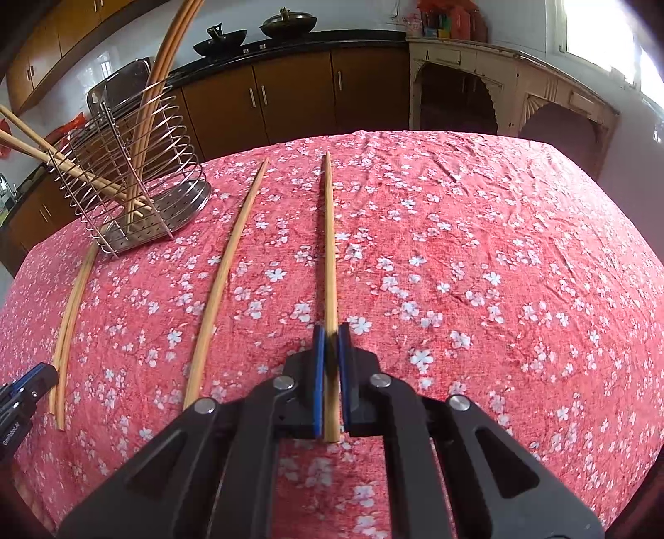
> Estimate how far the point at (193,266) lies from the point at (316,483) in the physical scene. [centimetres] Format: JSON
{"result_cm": 16.5}
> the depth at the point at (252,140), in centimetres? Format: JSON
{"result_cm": 119.4}
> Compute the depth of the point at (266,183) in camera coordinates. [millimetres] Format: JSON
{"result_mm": 236}
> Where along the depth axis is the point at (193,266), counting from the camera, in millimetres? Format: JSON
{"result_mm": 174}
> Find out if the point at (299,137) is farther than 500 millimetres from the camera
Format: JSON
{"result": true}
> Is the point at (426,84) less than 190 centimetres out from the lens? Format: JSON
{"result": true}
